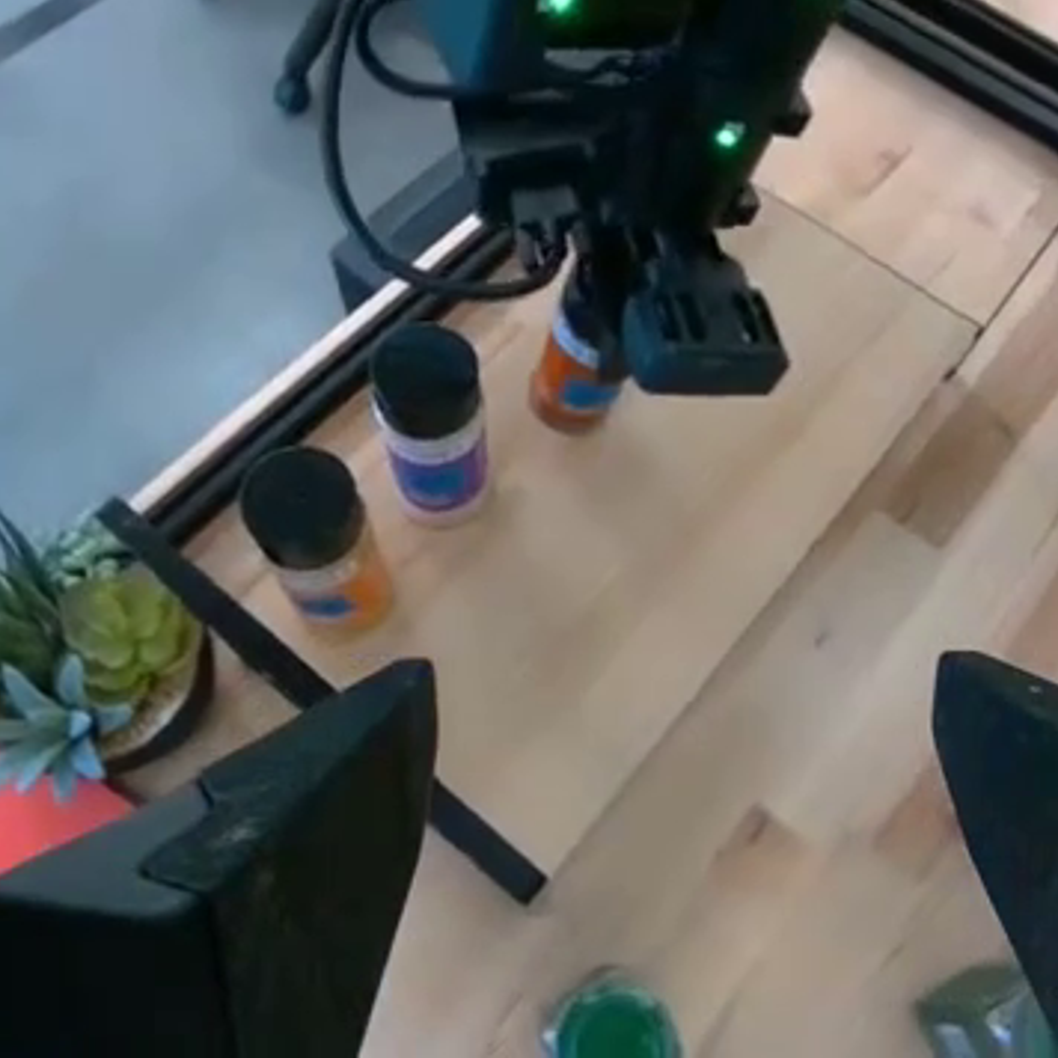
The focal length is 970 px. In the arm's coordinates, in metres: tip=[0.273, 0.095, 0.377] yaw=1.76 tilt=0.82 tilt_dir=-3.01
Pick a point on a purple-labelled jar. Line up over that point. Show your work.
Purple-labelled jar: pixel (429, 423)
Going straight down, the gripper lands at: (562, 942)
Gap right in the image ≈ -0.062 m
Gap up in the image ≈ 0.185 m
Image right, in the arm's axes = (cos(yaw), sin(yaw)) = (cos(1.76), sin(1.76)) = (-0.188, 0.982)
Image up, in the arm's axes = (-sin(yaw), cos(yaw)) = (-0.982, -0.188)
Move = gap right · image right + gap up · image up = -0.062 · (-0.188, 0.982) + 0.185 · (-0.982, -0.188) = (-0.170, -0.096) m
Goal = tip + move = (0.273, 0.095) + (-0.170, -0.096) = (0.103, -0.001) m
Distance to move = √((-0.170)² + (-0.096)²) = 0.195 m
Lined up to begin with (within 0.02 m)? 0.195 ≥ 0.02, so no
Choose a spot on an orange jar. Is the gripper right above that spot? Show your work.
Orange jar: pixel (310, 545)
Going straight down, the gripper lands at: (562, 942)
Gap right in the image ≈ -0.103 m
Gap up in the image ≈ 0.128 m
Image right, in the arm's axes = (cos(yaw), sin(yaw)) = (cos(1.76), sin(1.76)) = (-0.188, 0.982)
Image up, in the arm's axes = (-sin(yaw), cos(yaw)) = (-0.982, -0.188)
Move = gap right · image right + gap up · image up = -0.103 · (-0.188, 0.982) + 0.128 · (-0.982, -0.188) = (-0.106, -0.125) m
Goal = tip + move = (0.273, 0.095) + (-0.106, -0.125) = (0.167, -0.030) m
Distance to move = √((-0.106)² + (-0.125)²) = 0.164 m
Lined up (within 0.02 m)? 0.164 ≥ 0.02, so no
